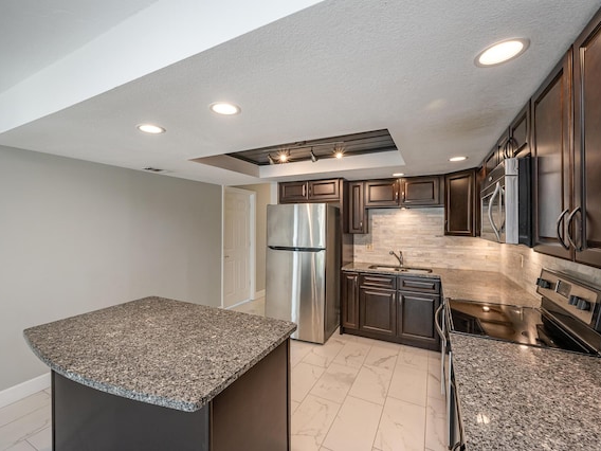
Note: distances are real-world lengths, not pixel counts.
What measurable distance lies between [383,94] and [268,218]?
2.67m

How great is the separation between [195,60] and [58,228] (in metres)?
2.52

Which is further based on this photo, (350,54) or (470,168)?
(470,168)

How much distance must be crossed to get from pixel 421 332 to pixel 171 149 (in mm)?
3308

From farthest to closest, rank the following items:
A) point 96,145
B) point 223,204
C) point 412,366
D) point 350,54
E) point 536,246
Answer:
point 223,204, point 412,366, point 96,145, point 536,246, point 350,54

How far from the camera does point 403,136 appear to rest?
1974 millimetres

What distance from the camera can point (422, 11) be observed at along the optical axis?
2.72 feet

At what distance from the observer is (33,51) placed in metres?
1.40

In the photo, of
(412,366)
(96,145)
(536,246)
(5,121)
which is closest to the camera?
(536,246)

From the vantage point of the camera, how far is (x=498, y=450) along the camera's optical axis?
732 mm

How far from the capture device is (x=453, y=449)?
1.10 metres

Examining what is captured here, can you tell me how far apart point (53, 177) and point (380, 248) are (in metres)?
3.87

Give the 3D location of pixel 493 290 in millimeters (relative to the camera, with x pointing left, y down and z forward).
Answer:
(-1698, 574, 2463)

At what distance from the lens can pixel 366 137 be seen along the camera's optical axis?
2604 millimetres

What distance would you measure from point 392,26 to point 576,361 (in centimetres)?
154

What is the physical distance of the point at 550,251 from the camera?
3.84 ft

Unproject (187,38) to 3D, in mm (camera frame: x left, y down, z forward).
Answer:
(422, -697, 1014)

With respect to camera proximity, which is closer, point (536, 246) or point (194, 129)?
point (536, 246)

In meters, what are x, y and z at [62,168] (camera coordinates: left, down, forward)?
(2.30, -0.55, 2.59)

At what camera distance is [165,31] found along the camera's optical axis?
1.08m

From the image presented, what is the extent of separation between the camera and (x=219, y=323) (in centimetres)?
162

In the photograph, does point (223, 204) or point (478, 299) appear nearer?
point (478, 299)

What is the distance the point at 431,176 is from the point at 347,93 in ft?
8.31
